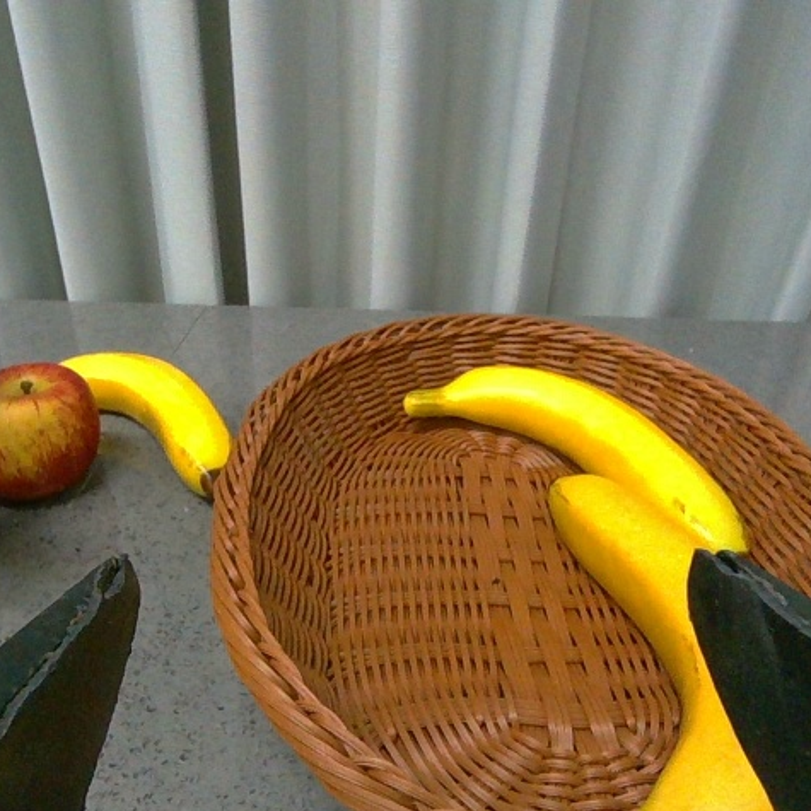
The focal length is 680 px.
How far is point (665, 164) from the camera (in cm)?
57.7
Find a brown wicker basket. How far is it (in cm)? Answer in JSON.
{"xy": [417, 635], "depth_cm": 28.0}
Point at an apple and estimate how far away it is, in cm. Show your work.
Pixel: (31, 436)
Edge pixels: (8, 368), (51, 496)
Size in pixels = √((51 − 8)² + (496 − 368)²) = 135 px
Real size ≈ 7.2 cm
Distance from the camera = focal length × real size / size in pixels = 680 × 7.2 / 135 = 36.3 cm
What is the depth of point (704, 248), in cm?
61.8
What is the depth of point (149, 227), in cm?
65.0
